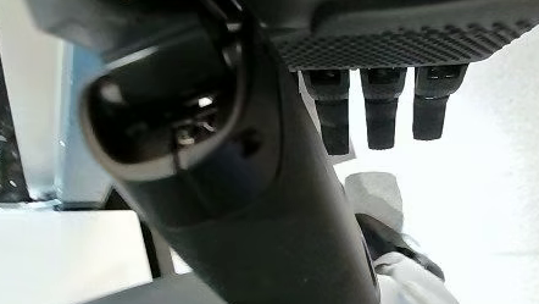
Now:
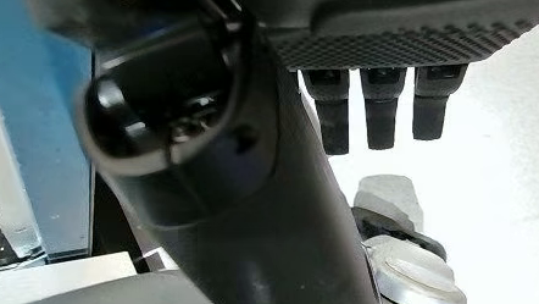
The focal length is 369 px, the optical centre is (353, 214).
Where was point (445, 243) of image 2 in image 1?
[448, 268]
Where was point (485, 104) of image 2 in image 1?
[516, 141]
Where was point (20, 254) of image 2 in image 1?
[32, 195]
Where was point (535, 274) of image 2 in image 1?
out of view
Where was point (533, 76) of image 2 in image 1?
out of view
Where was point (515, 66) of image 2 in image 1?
out of view
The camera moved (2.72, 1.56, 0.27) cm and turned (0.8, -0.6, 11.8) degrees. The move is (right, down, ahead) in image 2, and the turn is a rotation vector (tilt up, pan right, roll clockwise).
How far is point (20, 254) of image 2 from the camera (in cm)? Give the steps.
Same point in image 1: (32, 195)
Lens distortion: small
With the camera's turn undone = (32, 195) rotated by (-0.8, 0.6, -11.8) degrees = (42, 265)
Shift in x = 42 − 20 = 22 px
Pixels from centre = 42 − 353 = -311 px
Depth = (focal length × move right − pixels from centre × move ahead) ÷ shift = (369 × 2.72 − (-311) × 0.27) ÷ 22 = (1003.68 − (-83.97)) ÷ 22 = 1087.65 ÷ 22 = 49.4 cm
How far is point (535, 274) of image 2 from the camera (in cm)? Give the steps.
Same point in image 1: out of view, so can't triangulate
Estimated depth ≈ 57.9 cm
